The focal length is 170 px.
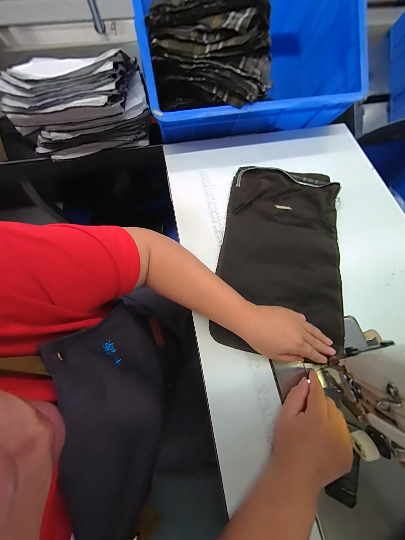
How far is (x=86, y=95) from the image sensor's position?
0.355 m

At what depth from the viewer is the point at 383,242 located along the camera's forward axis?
384mm

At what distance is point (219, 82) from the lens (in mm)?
369

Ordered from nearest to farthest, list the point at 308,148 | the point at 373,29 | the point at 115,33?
the point at 308,148
the point at 115,33
the point at 373,29

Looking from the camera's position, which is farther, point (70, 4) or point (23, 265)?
point (70, 4)

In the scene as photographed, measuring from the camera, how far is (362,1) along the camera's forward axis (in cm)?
38.3

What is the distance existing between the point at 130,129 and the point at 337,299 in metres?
0.615

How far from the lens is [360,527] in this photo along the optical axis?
0.248 meters

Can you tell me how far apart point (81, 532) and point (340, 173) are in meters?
0.719

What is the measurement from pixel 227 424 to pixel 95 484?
0.596 feet

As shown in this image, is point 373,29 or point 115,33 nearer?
point 115,33

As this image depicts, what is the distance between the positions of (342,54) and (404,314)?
0.654 m

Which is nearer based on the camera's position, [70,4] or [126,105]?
[126,105]

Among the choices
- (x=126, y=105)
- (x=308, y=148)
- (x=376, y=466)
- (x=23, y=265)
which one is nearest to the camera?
(x=23, y=265)

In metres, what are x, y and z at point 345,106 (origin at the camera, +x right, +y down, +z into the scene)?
(0.375, -0.430, 0.448)

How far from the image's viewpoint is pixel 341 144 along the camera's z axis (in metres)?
0.466

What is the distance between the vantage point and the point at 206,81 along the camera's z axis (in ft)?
1.214

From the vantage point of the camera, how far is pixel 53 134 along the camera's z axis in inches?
15.51

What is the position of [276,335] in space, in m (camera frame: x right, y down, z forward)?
(0.114, 0.101, 0.264)

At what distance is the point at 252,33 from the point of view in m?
0.327

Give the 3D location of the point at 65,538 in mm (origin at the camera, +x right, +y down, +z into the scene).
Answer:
(-120, 236, 149)

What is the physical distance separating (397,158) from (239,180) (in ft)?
2.694

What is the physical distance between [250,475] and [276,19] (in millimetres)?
1085
